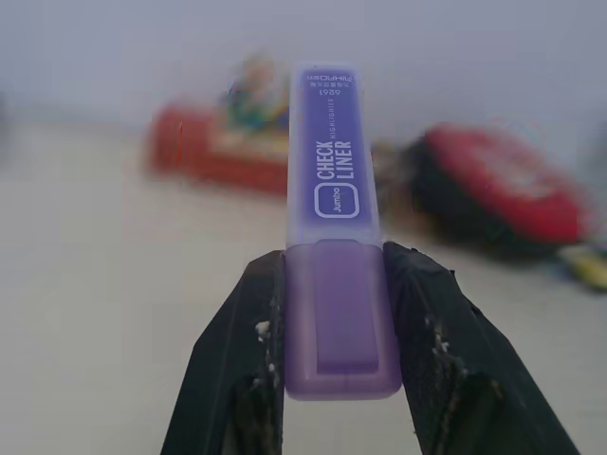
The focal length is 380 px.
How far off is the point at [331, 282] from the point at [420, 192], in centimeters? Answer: roughly 36.4 cm
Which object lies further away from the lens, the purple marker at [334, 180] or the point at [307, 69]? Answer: the point at [307, 69]
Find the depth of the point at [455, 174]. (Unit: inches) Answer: Looks like 16.1 in.
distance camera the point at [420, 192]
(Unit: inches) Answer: I'd say 16.7 in.
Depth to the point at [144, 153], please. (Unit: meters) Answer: 0.486 m or so.
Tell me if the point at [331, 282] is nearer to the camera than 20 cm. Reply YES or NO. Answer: YES.
